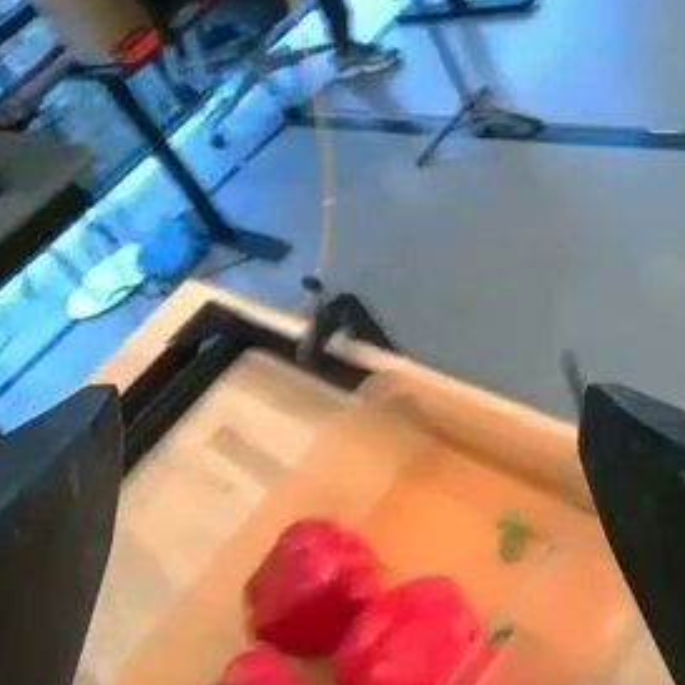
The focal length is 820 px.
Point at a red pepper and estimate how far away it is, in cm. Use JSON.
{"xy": [412, 658], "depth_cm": 36.7}
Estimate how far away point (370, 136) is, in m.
3.018
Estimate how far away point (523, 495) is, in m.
0.479
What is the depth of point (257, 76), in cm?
355.0
